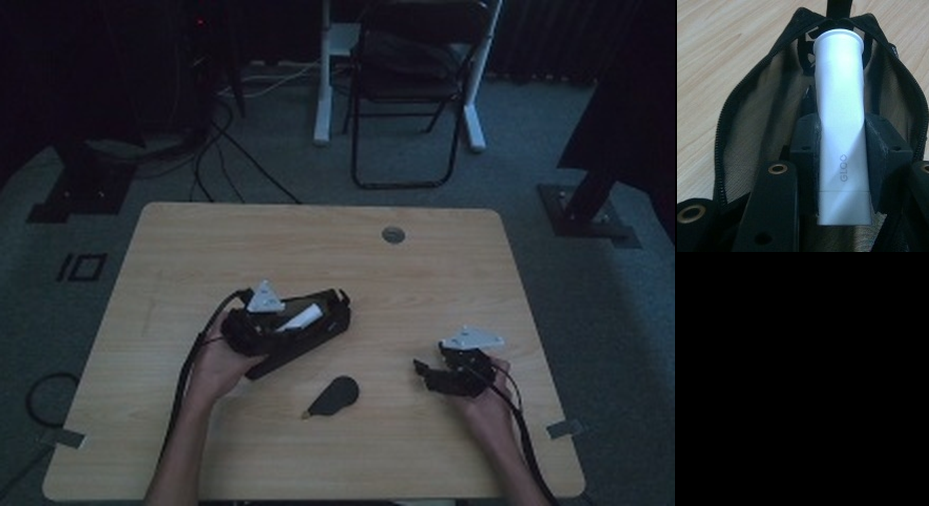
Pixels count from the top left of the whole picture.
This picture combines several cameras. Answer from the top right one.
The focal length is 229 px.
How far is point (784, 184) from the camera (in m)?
0.066
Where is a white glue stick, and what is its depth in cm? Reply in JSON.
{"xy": [839, 120], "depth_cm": 9.8}
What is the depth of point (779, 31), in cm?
23.9
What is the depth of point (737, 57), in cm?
22.1
